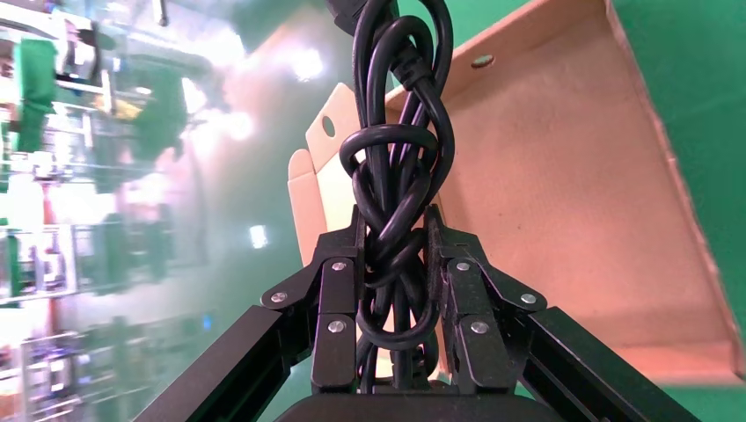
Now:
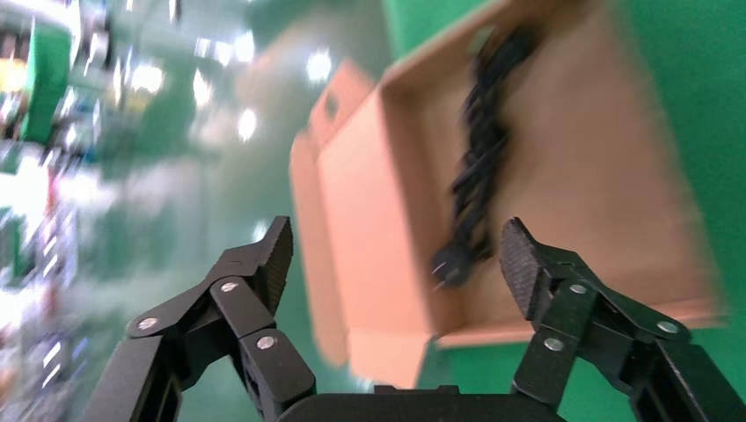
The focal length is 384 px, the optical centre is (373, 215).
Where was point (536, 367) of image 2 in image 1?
on the gripper
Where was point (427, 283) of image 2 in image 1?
hidden
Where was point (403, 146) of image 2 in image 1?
hidden
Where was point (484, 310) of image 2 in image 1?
hidden
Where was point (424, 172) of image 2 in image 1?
hidden
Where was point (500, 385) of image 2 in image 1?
hidden
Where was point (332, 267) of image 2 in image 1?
hidden
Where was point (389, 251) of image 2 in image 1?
hidden
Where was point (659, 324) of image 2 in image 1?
on the gripper
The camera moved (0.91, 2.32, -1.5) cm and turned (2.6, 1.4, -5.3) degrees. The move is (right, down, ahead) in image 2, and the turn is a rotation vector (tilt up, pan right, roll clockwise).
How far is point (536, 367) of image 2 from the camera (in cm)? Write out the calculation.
Match in image 1: it moves with the camera, so can't triangulate
Estimated depth: about 8.3 cm
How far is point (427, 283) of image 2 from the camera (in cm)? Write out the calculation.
Match in image 1: hidden, so can't triangulate
Estimated depth: about 34.5 cm
